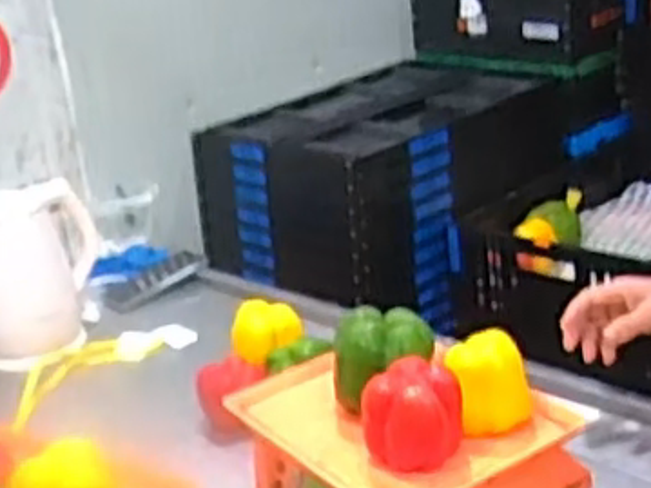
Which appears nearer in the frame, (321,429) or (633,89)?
(321,429)

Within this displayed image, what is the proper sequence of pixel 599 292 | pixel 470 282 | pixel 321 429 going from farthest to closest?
1. pixel 470 282
2. pixel 599 292
3. pixel 321 429

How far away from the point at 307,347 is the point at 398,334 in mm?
264

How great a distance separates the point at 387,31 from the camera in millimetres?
2117

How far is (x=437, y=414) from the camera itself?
0.938 metres

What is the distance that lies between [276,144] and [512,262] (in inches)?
16.70

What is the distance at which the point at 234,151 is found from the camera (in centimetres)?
177.3

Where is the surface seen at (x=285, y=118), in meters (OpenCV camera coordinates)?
(-0.065, -0.206, 1.843)

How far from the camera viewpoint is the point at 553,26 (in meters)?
1.927

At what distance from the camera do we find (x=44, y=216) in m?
1.476

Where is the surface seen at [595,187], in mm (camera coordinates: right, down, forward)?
(488, -101, 1996)

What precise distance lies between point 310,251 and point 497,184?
0.327m

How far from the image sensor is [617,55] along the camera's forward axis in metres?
2.003

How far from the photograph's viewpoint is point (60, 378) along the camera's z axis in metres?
1.450

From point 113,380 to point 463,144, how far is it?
67.5 centimetres

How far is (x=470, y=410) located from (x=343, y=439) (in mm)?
127

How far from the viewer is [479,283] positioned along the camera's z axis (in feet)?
5.809

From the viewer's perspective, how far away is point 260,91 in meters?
1.980

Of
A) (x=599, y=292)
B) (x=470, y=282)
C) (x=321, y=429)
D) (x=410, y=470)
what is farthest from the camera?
(x=470, y=282)

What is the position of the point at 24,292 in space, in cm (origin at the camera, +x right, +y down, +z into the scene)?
(-39.5, 6.5, 147.1)

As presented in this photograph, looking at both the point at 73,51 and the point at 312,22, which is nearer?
the point at 73,51

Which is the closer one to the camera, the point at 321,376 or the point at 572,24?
the point at 321,376

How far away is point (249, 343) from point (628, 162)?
989 mm
